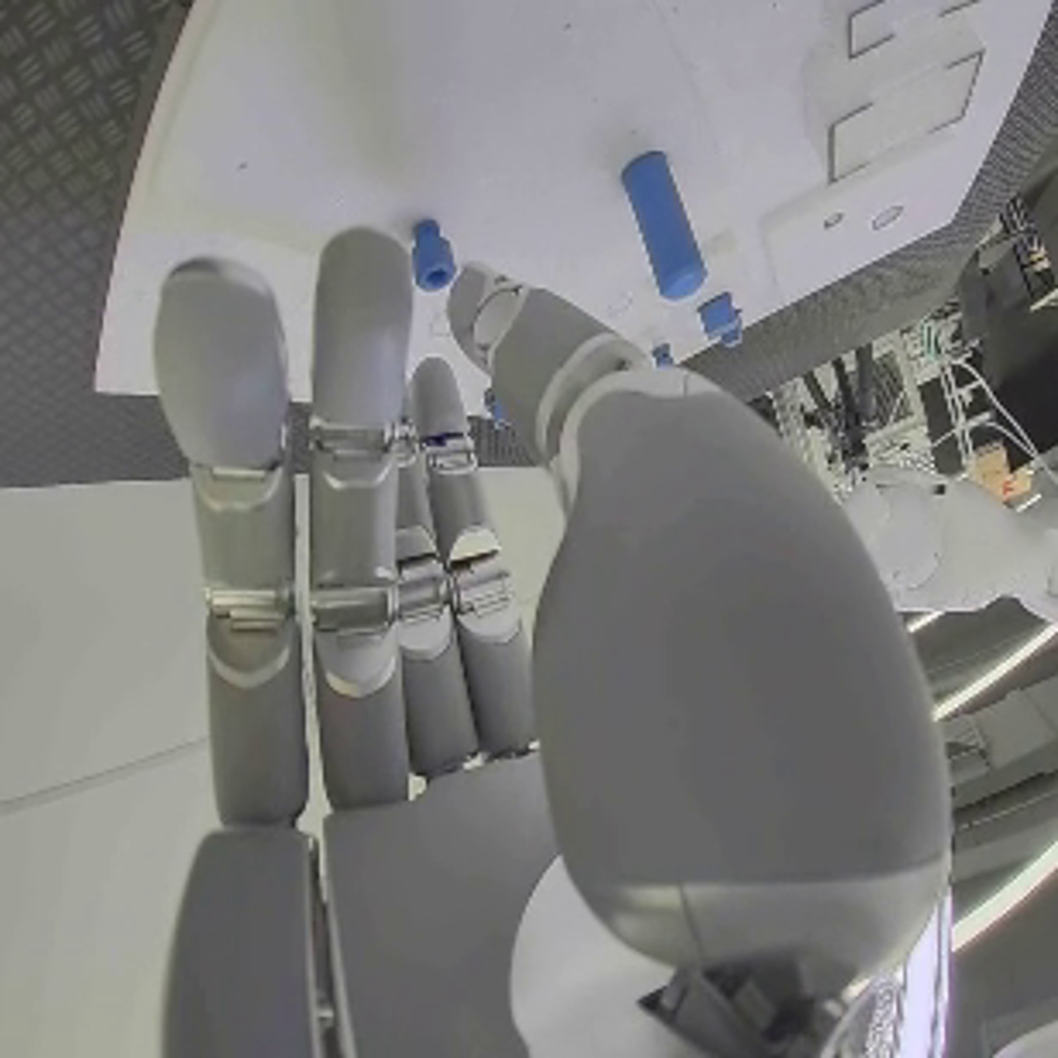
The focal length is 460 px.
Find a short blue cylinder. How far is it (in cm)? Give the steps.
Location: (678, 266)
Edges: (640, 155), (688, 298)
Size in pixels = sqrt((688 - 640)**2 + (298 - 155)**2) = 151 px
Actual size ~ 4.3 cm
Distance from the camera = focal length * actual size / size in pixels = 460 * 4.3 / 151 = 13.1 cm
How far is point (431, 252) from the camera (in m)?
0.131
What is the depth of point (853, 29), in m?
0.100
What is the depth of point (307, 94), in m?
0.084
